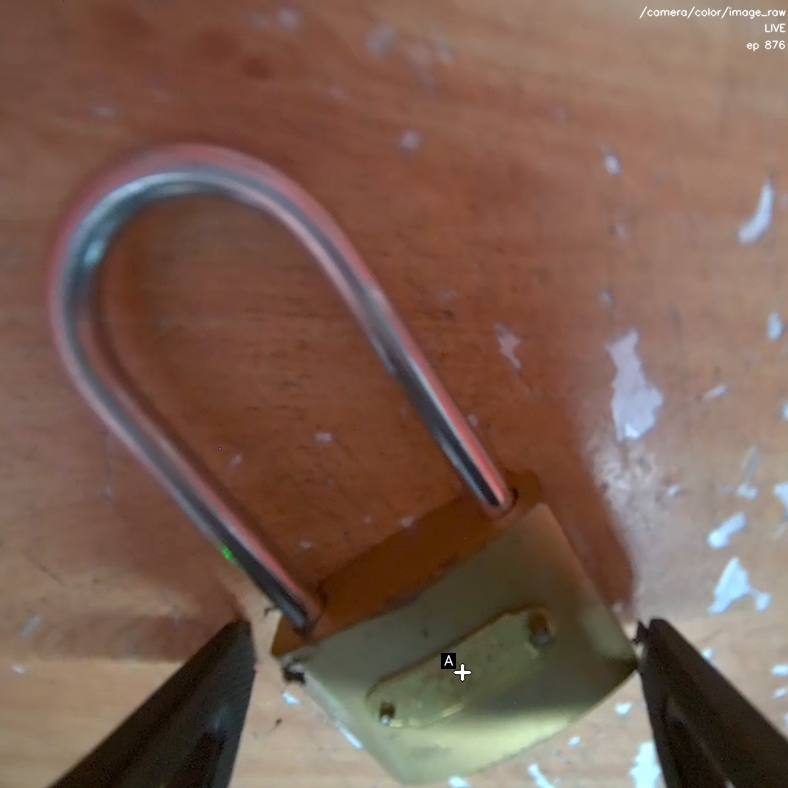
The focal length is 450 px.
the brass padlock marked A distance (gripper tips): 0.017 metres
